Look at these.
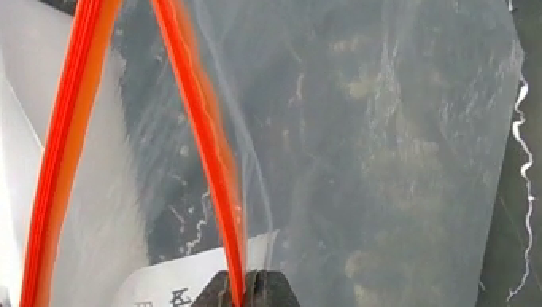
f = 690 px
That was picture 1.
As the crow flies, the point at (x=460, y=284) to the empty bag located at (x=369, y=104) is 12.5 centimeters.
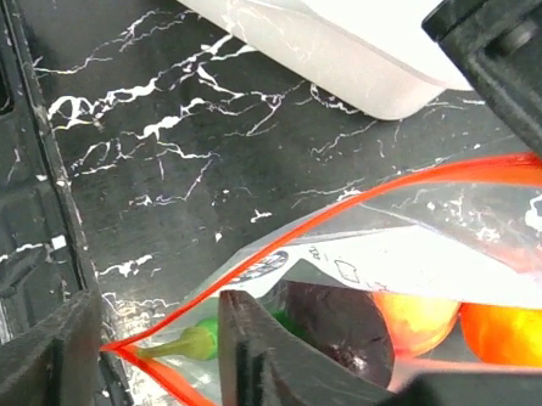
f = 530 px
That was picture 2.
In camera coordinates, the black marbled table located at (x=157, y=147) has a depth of 40.0 centimeters.
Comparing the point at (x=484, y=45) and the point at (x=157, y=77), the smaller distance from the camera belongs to the point at (x=484, y=45).
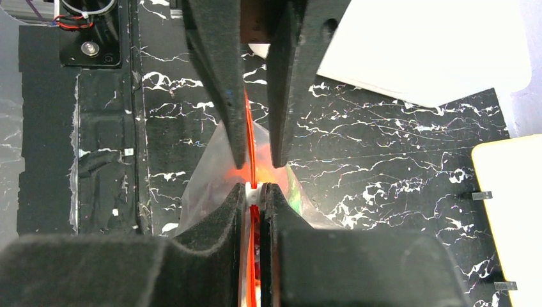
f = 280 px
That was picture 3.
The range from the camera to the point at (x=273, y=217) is 9.3 centimeters.
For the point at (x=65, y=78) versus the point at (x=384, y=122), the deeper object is the point at (x=384, y=122).
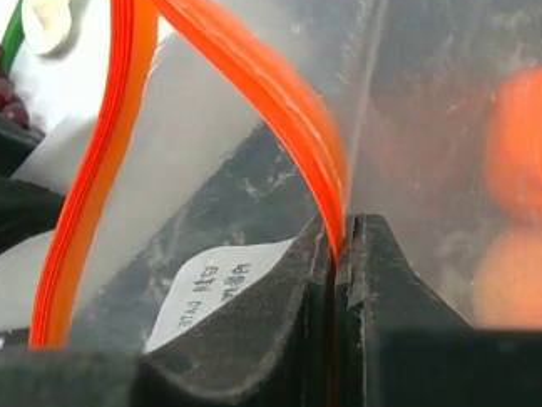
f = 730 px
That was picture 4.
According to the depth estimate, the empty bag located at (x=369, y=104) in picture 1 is 43.7 centimeters from the camera.
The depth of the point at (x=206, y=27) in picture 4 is 13.2 centimeters.
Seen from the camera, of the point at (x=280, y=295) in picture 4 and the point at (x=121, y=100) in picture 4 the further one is the point at (x=121, y=100) in picture 4.
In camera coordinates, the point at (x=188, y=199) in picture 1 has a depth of 47.1 centimeters.
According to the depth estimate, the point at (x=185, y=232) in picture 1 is 47.1 centimeters from the camera.
